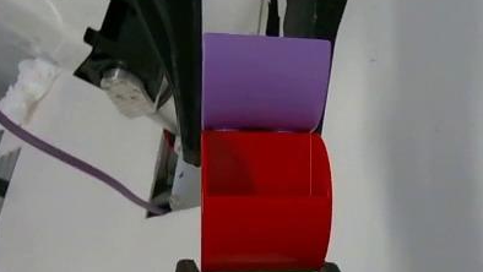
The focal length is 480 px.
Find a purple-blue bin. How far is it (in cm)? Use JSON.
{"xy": [264, 82], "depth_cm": 12.0}
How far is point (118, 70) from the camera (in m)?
0.395
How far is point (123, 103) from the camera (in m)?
0.430
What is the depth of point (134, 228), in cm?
53.9
